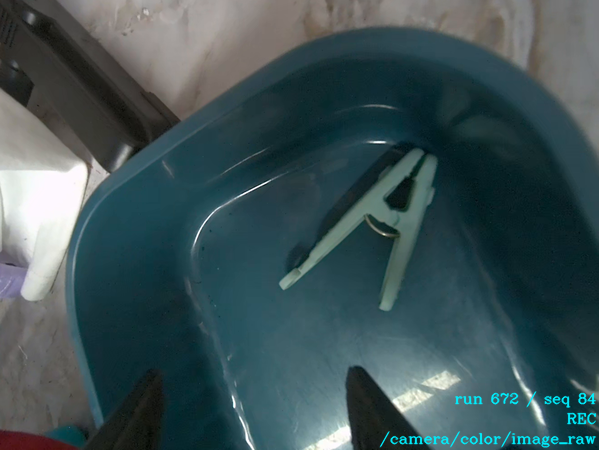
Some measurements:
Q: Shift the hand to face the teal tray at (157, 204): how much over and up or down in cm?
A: 4.4 centimeters left; 3.1 centimeters up
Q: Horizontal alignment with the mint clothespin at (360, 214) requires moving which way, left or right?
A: Right
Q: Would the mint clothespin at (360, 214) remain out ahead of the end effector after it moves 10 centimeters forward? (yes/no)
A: No
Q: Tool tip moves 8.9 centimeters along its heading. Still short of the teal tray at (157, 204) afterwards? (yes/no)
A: No
